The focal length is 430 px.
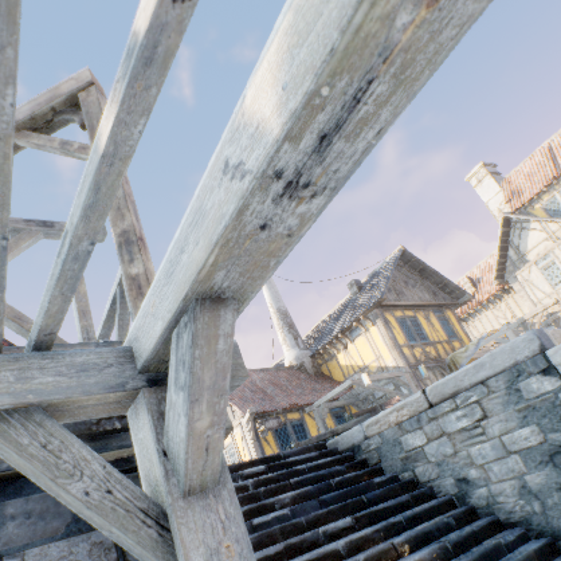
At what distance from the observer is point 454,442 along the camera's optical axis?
5959 mm

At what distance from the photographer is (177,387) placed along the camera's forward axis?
1.41m

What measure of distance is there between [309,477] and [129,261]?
4841 millimetres

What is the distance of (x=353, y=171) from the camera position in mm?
1107

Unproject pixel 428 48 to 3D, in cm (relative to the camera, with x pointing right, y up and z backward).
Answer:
(27, 42, -90)

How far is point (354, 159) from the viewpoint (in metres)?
1.07

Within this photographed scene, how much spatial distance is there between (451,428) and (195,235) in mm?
5881

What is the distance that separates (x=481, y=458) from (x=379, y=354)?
13661 millimetres

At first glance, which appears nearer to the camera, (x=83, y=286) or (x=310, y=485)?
(x=83, y=286)

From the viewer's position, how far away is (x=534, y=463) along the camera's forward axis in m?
5.17

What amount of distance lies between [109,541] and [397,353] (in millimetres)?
17650

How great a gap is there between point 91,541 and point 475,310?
29808mm

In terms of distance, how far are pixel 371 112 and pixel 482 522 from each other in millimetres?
5896

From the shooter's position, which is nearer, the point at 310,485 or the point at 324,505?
the point at 324,505

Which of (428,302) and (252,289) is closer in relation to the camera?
(252,289)

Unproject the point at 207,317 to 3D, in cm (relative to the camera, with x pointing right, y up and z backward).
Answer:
(-23, -12, -134)

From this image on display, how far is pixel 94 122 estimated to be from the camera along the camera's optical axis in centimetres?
375

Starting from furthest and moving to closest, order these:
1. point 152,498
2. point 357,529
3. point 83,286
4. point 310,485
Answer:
point 310,485, point 357,529, point 83,286, point 152,498

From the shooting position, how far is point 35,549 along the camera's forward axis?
172cm

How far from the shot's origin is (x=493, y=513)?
216 inches

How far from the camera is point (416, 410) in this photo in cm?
639

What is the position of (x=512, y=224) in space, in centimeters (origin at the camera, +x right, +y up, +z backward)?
(1285, 288, -2610)

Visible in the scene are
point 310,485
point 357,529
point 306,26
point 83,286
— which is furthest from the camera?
point 310,485
